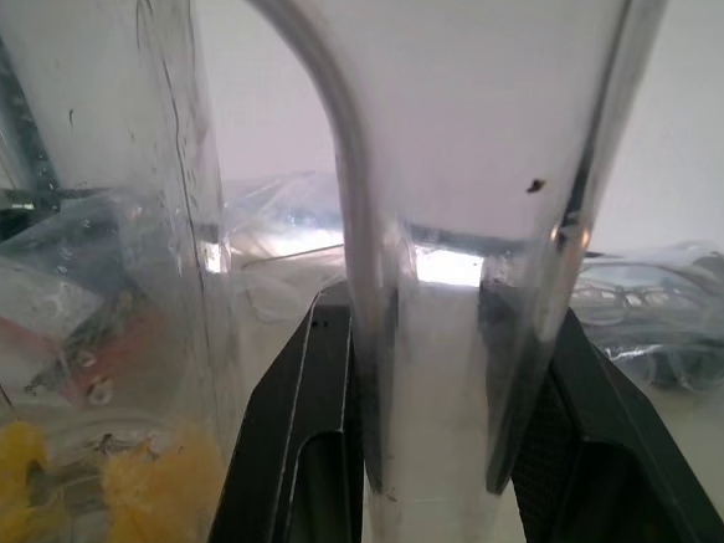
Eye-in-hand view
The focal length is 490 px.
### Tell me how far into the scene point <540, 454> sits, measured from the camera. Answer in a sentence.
From where the picture was taken, point <540, 454> is about 6.7 cm away.

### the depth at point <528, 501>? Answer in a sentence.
The camera is separated from point <528, 501> by 7.1 cm.

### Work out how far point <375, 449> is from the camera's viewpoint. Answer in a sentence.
From the viewpoint of this photo, point <375, 449> is 7.6 cm away.

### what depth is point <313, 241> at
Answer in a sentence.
The scene depth at point <313, 241> is 46.6 cm.

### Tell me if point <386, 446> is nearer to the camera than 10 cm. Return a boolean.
True

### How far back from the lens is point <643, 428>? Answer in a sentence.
The distance between the camera and point <643, 428> comes out to 6.2 cm.

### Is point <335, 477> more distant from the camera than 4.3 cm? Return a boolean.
True

